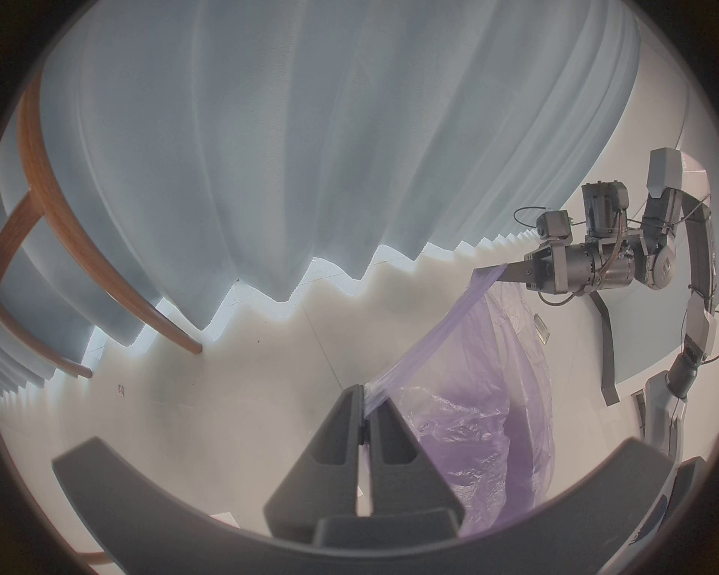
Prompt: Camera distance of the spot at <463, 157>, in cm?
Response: 36.7 cm.

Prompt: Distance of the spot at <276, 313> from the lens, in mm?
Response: 423 mm.

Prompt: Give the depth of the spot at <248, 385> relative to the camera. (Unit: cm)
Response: 32.1 cm.

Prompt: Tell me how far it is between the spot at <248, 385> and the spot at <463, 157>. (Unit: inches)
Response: 26.5 in.

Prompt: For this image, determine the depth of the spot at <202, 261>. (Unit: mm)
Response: 270 mm.

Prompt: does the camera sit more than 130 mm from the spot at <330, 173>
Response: Yes.

